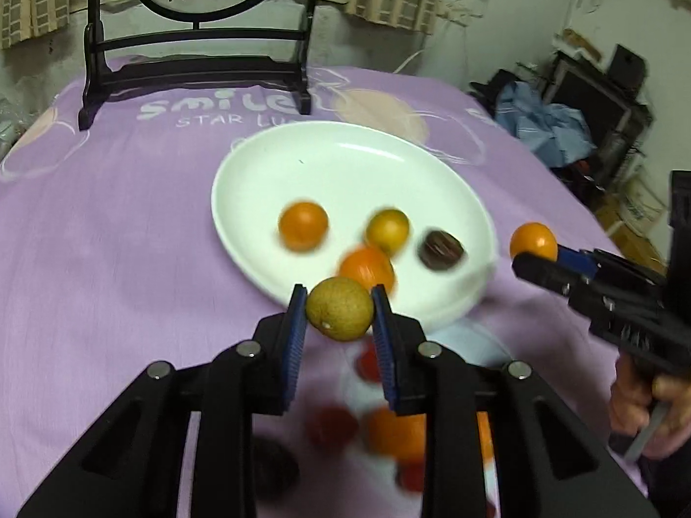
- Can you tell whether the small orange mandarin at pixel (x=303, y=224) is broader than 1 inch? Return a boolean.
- true
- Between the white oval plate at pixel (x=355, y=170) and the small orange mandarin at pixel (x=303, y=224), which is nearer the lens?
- the small orange mandarin
